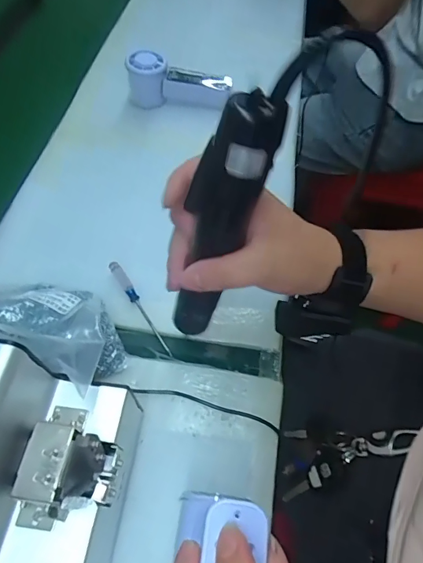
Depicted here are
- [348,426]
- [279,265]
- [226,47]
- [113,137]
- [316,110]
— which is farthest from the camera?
[226,47]

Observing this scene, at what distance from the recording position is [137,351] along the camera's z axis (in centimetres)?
40.4

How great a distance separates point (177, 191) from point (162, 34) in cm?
92.3

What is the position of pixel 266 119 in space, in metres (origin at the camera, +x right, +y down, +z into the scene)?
(0.029, -0.086, 0.213)

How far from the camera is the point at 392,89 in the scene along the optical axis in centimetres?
69.4

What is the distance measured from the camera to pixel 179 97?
1.958 ft

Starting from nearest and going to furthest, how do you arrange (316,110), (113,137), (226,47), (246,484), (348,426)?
1. (246,484)
2. (348,426)
3. (113,137)
4. (316,110)
5. (226,47)

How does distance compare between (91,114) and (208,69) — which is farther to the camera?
(208,69)

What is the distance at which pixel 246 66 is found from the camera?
3.254 ft

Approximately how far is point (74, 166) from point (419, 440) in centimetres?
53.9

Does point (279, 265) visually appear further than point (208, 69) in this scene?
No

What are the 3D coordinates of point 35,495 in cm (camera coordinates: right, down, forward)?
(-10.5, 12.9, 24.4)

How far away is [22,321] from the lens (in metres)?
0.318

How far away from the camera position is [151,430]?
355 mm

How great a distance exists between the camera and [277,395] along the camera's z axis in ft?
1.226

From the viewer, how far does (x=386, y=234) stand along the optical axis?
34.2 centimetres

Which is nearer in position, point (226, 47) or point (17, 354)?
point (17, 354)

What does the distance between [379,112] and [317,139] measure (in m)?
0.117

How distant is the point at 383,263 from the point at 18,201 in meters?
0.488

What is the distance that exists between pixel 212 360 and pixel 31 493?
195 mm

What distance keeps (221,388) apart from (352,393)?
142 mm

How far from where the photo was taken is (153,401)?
1.197 ft

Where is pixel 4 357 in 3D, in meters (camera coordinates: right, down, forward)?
(-0.125, 0.046, 0.245)
